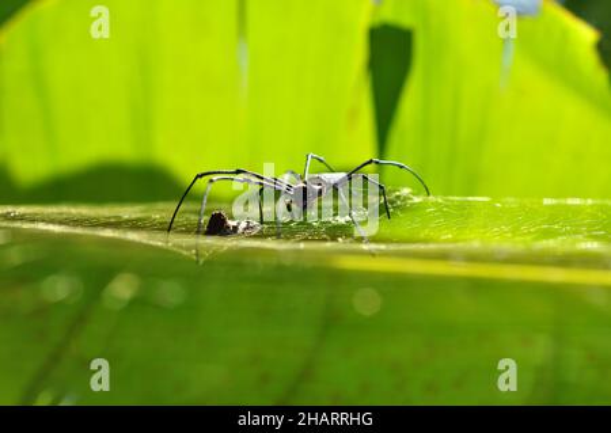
<question>Guess how far the spider @ (295, 189) is from the lens. Answer in a sentence.</question>
<answer>The depth at the spider @ (295, 189) is 40.4 cm.</answer>
